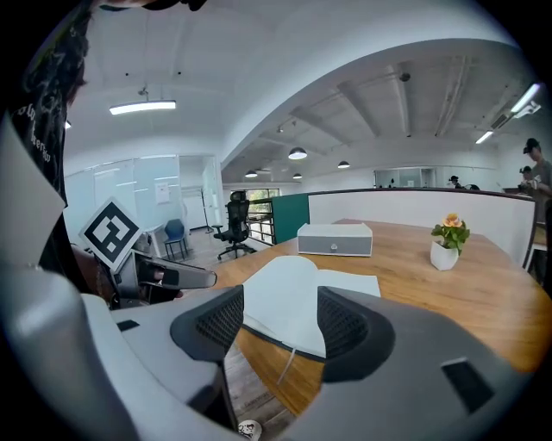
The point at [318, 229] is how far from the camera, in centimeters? ~47.5 centimeters
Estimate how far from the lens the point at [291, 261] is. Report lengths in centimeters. ~33.7 centimeters
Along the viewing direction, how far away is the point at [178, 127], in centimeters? ~233.6 centimeters
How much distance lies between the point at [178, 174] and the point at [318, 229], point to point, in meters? ~3.611 meters
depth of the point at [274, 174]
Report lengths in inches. ~225.3 inches
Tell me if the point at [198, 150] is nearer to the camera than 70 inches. No
